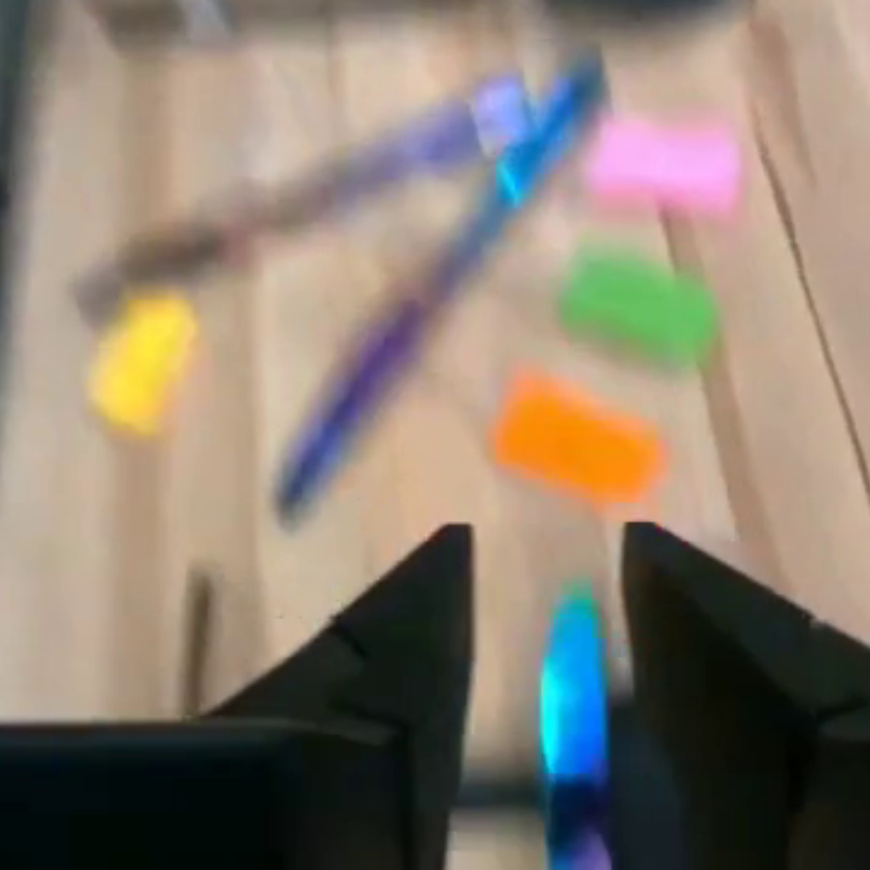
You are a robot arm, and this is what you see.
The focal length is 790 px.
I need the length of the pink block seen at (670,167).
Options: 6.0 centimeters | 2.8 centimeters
6.0 centimeters

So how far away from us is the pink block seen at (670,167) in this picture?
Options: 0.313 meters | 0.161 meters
0.313 meters

